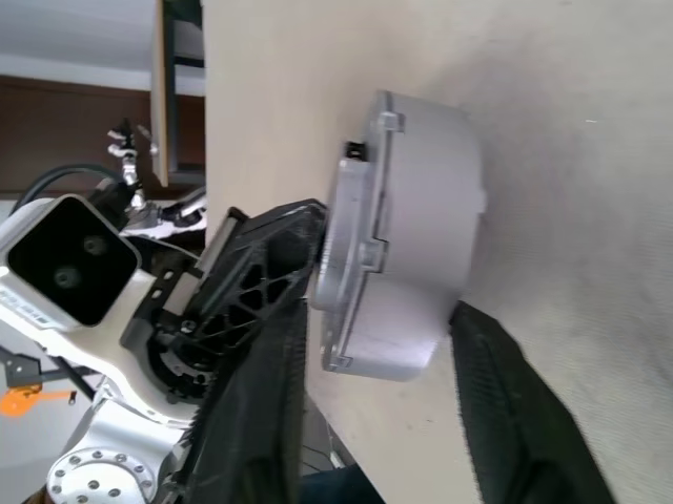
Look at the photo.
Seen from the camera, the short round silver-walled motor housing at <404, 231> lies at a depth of 8.3 cm.
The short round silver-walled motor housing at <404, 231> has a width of 3.0 cm.
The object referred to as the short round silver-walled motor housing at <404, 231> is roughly 6.5 cm long.
